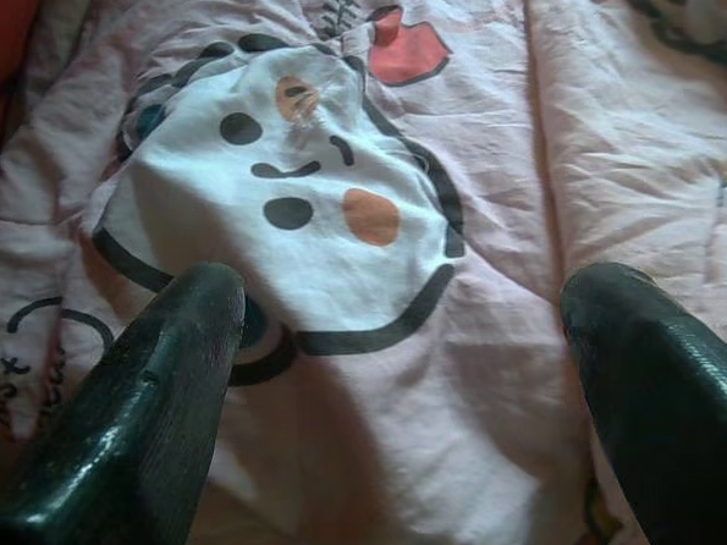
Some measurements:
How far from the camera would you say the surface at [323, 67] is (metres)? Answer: 0.293 metres
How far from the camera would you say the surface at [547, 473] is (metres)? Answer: 0.219 metres
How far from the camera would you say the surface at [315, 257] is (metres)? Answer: 0.230 metres
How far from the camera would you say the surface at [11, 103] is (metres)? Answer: 0.336 metres
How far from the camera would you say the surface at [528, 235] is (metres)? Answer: 0.250 metres
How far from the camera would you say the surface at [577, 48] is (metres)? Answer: 0.296 metres
